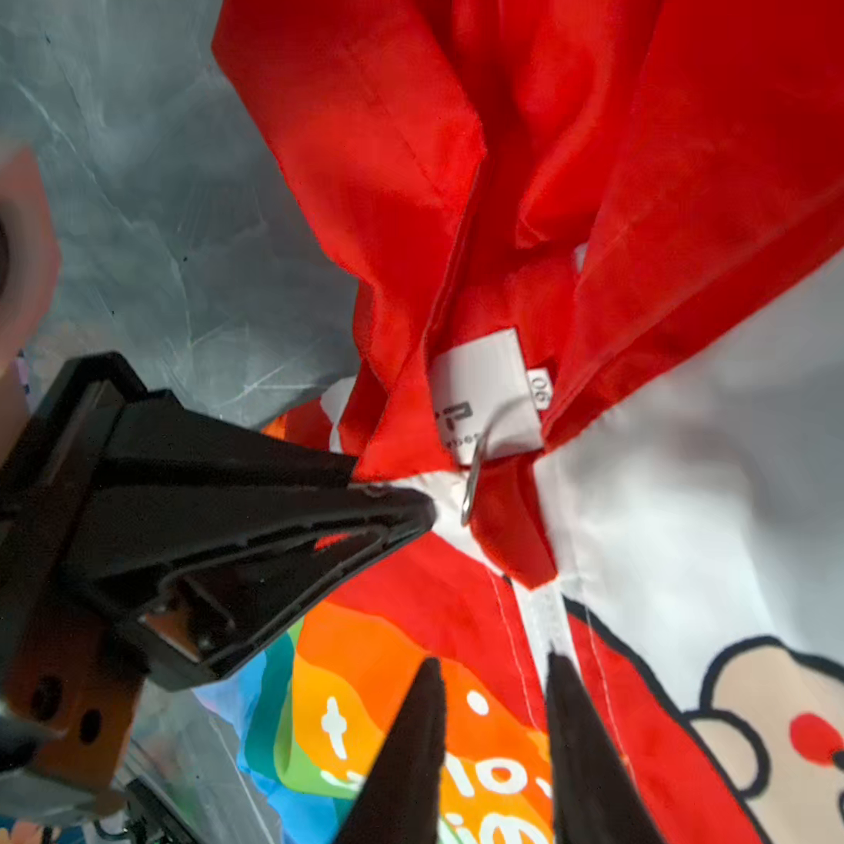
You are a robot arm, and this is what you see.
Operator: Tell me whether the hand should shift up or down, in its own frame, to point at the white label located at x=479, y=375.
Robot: Up.
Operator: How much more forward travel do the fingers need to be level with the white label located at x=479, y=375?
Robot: Roughly 65 mm.
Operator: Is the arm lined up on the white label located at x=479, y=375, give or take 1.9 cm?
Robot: no
